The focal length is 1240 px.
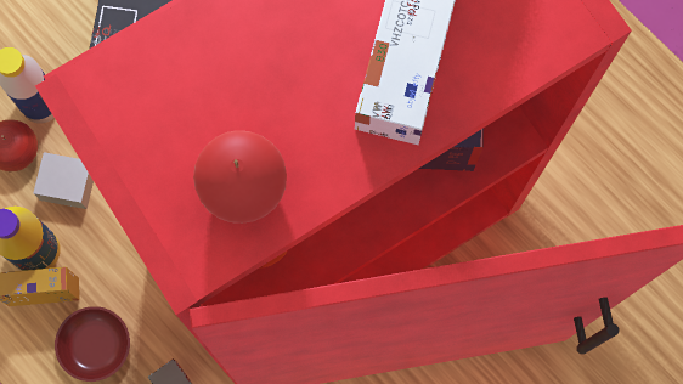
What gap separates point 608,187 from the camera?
4.821ft

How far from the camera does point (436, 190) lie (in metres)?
1.164

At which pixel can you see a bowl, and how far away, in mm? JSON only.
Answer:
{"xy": [91, 344], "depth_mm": 1417}

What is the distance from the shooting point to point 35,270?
1.370 meters

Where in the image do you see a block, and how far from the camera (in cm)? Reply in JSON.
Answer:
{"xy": [63, 181], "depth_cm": 143.2}

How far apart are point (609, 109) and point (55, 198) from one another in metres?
0.664

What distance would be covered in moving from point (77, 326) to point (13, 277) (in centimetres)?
9.8

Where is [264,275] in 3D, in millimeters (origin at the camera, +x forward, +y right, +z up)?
(1143, -71, -77)

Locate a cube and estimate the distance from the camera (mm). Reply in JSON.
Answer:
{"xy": [170, 382], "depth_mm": 1377}

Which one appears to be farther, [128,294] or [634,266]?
[128,294]

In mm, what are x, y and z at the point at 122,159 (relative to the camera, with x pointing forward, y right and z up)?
(882, -156, 23)

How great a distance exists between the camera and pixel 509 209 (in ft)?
4.683

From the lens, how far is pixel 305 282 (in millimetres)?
1142

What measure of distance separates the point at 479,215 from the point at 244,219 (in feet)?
2.122

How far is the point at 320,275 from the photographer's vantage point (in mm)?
1143

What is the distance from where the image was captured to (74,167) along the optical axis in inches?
56.54

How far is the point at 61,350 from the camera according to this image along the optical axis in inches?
55.39

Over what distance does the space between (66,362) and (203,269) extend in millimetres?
599
